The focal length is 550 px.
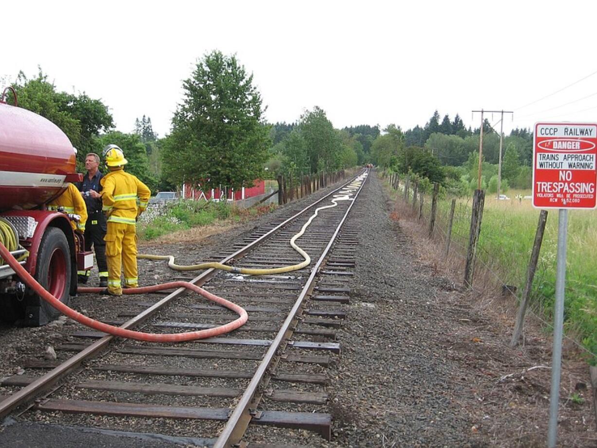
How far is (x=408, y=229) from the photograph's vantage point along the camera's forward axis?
16923 millimetres

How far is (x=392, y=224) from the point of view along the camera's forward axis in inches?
731

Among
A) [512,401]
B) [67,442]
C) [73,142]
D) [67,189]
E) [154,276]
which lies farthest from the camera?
[73,142]

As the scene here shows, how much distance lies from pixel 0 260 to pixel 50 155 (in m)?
1.34

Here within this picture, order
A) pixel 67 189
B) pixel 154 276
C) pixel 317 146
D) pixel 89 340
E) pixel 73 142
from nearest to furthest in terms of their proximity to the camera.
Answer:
pixel 89 340
pixel 67 189
pixel 154 276
pixel 73 142
pixel 317 146

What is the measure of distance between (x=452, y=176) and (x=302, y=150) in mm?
16825

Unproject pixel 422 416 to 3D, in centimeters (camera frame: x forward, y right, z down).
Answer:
(409, 93, 144)

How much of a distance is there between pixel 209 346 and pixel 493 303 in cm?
419

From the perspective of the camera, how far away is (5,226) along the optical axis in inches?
209

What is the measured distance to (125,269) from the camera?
25.6 feet

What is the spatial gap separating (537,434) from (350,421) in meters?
1.30

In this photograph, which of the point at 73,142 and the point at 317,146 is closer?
the point at 73,142

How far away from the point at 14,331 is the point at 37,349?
2.46 ft

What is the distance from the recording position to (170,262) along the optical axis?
9.81m

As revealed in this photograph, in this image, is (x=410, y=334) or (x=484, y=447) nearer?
(x=484, y=447)

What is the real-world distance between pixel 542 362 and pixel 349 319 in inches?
86.1

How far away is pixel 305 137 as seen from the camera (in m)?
72.6

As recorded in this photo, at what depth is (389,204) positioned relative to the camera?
98.0 ft

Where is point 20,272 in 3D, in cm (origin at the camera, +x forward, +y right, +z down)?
(501, -255, 45)

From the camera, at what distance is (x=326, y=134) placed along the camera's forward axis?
242 feet

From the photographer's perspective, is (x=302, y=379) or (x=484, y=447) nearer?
(x=484, y=447)

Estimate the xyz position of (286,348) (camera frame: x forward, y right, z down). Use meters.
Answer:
(5.41, -0.12, 1.24)

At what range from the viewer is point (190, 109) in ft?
79.3
